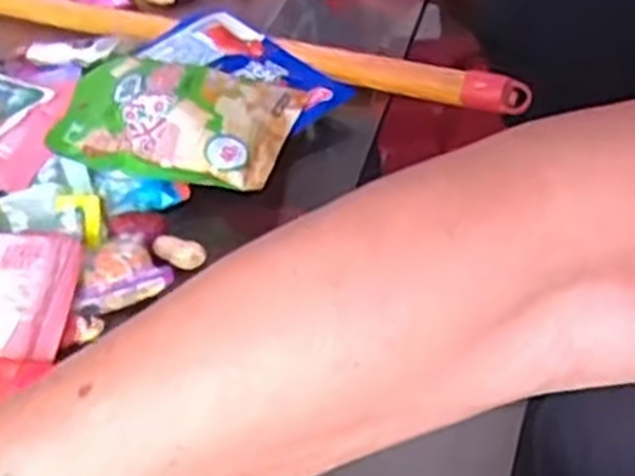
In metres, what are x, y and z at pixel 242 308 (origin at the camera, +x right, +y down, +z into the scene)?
(-0.020, 0.019, 0.255)

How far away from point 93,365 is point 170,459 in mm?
33

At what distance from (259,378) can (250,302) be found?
0.020 meters

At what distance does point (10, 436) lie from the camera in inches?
10.21

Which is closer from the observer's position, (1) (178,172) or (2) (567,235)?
(2) (567,235)

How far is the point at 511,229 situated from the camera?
0.244m

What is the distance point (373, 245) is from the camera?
0.250m

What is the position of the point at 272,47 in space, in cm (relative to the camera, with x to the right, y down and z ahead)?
(-3.4, -14.5, 70.8)

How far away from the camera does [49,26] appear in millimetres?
824

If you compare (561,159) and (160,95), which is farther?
(160,95)

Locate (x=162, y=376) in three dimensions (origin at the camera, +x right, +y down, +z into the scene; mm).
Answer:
(-41, 37, 256)

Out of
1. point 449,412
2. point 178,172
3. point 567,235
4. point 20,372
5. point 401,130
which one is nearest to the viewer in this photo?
point 567,235

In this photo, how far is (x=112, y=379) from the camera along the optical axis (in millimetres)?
259

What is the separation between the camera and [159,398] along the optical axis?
0.839ft

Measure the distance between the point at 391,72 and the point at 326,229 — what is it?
429mm

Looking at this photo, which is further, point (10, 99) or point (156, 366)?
point (10, 99)

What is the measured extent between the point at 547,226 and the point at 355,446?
3.45 inches

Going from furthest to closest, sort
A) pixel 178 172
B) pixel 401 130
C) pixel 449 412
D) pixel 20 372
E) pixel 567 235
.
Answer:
pixel 401 130
pixel 178 172
pixel 20 372
pixel 449 412
pixel 567 235

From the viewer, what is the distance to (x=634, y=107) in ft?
0.831

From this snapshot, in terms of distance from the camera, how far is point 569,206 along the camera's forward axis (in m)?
0.239

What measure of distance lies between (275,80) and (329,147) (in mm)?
64

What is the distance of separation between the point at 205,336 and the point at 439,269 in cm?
6.5

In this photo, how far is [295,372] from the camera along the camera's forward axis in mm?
251
